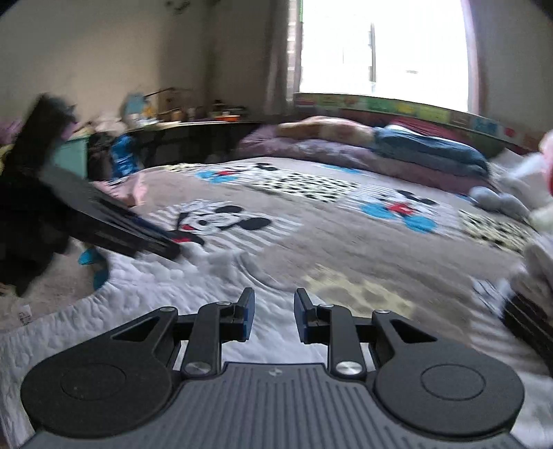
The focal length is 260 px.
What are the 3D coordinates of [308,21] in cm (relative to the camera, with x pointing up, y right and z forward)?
(149.9, 24.4, 135.9)

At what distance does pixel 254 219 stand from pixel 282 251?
124 mm

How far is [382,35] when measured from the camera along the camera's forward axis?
1207mm

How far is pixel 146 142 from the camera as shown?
134.4cm

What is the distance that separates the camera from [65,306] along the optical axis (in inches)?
8.34

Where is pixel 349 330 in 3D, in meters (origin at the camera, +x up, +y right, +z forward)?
(-0.031, 0.024, 0.076)

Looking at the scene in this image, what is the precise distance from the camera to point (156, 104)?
162.7 centimetres

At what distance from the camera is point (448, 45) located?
1.004 meters

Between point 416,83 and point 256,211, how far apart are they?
4.817ft

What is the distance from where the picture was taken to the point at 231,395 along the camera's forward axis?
0.155ft

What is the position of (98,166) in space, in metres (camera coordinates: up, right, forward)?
(0.345, -0.899, 1.076)

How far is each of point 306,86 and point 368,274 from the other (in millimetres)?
1653

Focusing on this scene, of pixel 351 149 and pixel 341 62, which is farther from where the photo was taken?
pixel 341 62

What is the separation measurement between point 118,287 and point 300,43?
1846 millimetres

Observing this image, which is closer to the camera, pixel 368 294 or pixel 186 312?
pixel 186 312

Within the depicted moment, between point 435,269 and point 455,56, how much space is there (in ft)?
5.303

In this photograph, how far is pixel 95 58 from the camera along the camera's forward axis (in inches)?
44.42

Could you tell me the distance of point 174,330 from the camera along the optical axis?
8.0 centimetres

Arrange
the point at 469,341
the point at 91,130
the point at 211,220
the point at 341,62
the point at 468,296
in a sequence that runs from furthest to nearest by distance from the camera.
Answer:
the point at 341,62
the point at 91,130
the point at 211,220
the point at 468,296
the point at 469,341

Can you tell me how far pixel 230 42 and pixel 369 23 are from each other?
1.111m

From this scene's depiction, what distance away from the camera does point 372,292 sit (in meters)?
0.280

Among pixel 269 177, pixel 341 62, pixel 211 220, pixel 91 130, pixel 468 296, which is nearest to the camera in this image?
pixel 468 296

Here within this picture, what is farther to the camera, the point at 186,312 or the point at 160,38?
the point at 160,38
